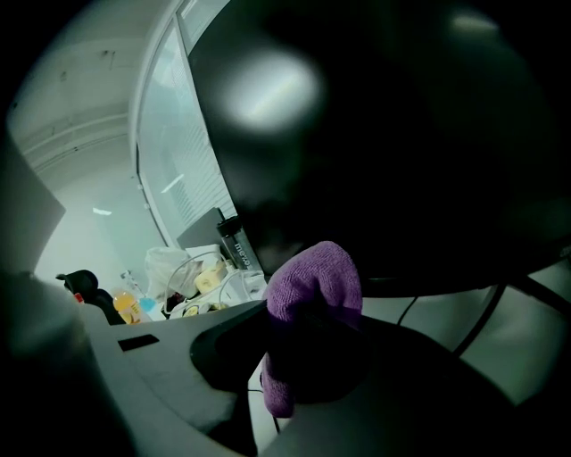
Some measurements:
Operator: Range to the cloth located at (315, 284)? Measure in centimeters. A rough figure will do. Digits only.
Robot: 9
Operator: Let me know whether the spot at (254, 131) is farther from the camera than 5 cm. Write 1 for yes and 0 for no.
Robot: 1
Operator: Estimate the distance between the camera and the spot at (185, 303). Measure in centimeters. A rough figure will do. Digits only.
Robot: 30
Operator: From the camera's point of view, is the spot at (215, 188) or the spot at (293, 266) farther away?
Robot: spot at (215, 188)
